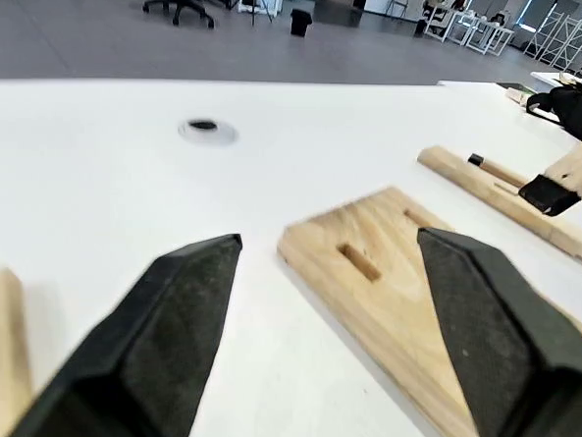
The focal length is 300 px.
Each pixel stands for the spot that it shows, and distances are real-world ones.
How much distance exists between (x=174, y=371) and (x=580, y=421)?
2.83 inches

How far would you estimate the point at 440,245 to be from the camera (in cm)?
8.0

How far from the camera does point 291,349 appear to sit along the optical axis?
19.1 cm

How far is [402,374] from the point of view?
17.6cm

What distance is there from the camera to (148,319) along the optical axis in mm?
56

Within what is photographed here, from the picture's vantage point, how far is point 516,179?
433mm

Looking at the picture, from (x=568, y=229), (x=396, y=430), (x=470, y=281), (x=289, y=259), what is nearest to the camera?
(x=470, y=281)

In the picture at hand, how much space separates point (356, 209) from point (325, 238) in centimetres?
5.6

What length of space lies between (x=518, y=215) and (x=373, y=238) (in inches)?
10.06

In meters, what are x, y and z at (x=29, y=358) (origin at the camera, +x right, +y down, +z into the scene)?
(-0.139, 0.075, 0.164)

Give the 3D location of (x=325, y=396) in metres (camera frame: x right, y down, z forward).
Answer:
(0.021, 0.106, 0.173)

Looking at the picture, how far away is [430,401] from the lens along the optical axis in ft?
0.540

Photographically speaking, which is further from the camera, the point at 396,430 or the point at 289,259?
the point at 289,259

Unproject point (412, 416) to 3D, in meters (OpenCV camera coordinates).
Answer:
(0.073, 0.119, 0.170)

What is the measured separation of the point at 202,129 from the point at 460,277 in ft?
1.218

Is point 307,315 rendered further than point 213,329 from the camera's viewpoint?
Yes

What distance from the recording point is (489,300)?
0.057 m

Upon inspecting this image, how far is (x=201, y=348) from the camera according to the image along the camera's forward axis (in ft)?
0.240

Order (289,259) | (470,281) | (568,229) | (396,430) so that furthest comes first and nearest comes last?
(568,229) > (289,259) > (396,430) > (470,281)

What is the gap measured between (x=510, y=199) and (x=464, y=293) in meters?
0.396

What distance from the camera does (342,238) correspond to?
237 millimetres

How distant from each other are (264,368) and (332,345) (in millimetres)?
48

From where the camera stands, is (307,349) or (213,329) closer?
(213,329)
